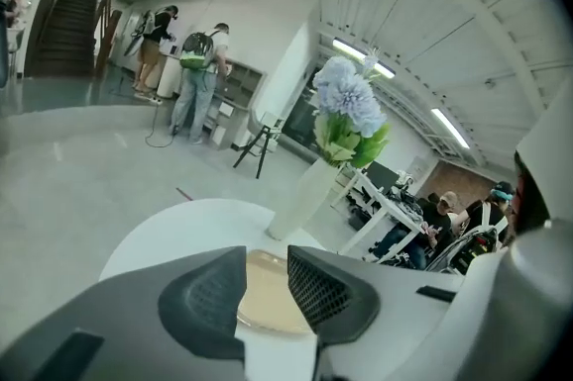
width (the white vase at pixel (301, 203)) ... 7 centimeters
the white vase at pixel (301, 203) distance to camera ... 30 centimeters
